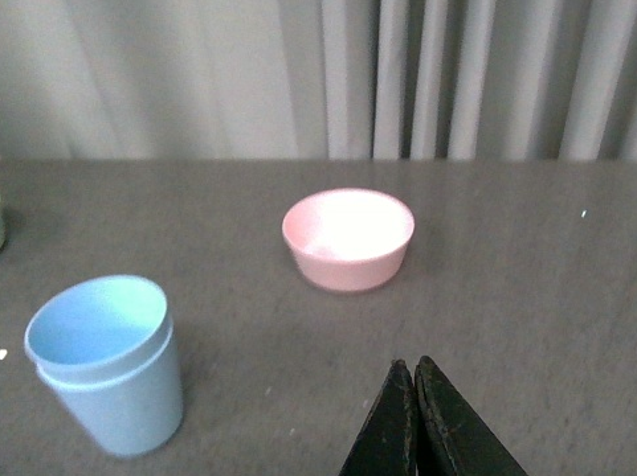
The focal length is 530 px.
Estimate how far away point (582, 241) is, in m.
0.556
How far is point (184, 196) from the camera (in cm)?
63.6
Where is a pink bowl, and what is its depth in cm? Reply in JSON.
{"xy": [346, 236], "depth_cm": 54.2}
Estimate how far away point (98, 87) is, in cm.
66.1
